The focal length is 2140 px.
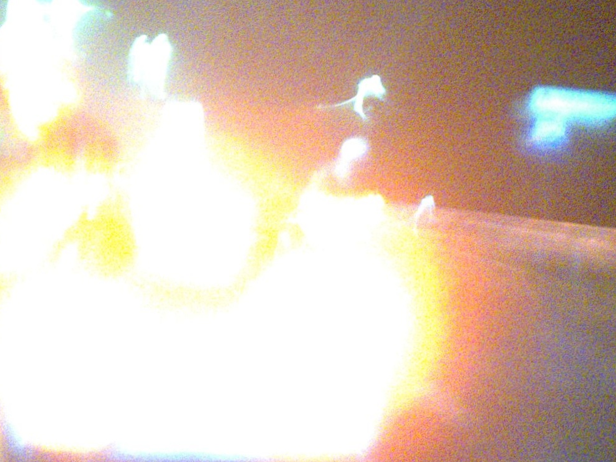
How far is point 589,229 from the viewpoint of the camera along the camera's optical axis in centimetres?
4005

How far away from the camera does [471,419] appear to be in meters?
14.6

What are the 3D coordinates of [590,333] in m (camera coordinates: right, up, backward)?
(5.24, -1.91, -40.05)

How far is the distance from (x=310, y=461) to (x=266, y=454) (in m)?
0.19

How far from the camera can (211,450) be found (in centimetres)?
895

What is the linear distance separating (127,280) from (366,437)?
3.99ft

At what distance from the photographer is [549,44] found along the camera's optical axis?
131 feet

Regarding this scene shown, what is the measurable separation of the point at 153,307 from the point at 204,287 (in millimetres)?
247

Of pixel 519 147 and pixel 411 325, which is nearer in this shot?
pixel 411 325

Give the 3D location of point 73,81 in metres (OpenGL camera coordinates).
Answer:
(-3.01, 1.92, -27.43)

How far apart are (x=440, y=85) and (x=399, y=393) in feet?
101

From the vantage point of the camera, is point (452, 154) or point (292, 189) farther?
point (452, 154)

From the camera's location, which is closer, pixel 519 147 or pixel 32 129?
pixel 32 129

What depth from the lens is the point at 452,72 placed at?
4003 cm

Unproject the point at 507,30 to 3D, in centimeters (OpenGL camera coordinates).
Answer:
(370, 369, -3989)

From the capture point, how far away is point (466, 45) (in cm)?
3995

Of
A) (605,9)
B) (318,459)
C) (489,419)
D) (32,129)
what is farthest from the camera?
(605,9)

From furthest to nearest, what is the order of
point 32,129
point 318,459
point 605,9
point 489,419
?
point 605,9 → point 32,129 → point 489,419 → point 318,459

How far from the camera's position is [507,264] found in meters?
40.3

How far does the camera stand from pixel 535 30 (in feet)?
131

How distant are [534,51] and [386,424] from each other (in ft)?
102

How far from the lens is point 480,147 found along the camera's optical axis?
39.9 metres

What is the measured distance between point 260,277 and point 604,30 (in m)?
31.4
